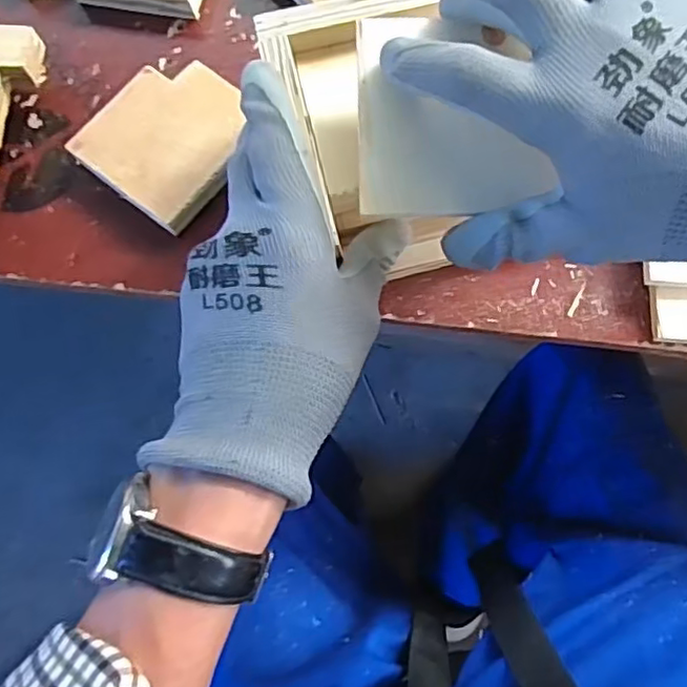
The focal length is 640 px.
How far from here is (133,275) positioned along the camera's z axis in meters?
0.387

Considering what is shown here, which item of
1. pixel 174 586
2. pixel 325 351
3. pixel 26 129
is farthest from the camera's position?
pixel 26 129

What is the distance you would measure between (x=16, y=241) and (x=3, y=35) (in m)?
0.120

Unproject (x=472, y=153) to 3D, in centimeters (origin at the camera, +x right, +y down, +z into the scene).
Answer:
(5.7, -8.3, 27.1)

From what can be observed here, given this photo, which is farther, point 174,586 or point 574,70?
point 174,586

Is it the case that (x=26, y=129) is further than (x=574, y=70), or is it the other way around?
(x=26, y=129)

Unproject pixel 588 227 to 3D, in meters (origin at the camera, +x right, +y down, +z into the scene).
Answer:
(0.096, -0.045, 0.238)

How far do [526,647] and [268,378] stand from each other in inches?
11.50

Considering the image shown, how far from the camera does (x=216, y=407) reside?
0.264 metres

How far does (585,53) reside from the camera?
21.1 centimetres

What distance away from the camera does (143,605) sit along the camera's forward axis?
240 mm

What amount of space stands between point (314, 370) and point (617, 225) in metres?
0.131

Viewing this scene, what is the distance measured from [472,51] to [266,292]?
0.122 m

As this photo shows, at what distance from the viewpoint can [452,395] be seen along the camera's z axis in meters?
1.020

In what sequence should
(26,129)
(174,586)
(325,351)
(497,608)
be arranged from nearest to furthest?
(174,586) → (325,351) → (26,129) → (497,608)

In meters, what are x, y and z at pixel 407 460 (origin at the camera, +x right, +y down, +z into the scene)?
(0.104, 0.177, 1.003)

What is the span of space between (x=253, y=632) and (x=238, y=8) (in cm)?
40.8

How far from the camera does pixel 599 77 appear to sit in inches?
8.19

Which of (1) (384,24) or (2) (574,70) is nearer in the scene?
(2) (574,70)

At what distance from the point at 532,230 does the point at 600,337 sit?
0.130m

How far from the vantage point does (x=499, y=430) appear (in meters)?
0.622

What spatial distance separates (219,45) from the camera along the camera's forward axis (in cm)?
41.6

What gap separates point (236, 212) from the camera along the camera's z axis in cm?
27.9
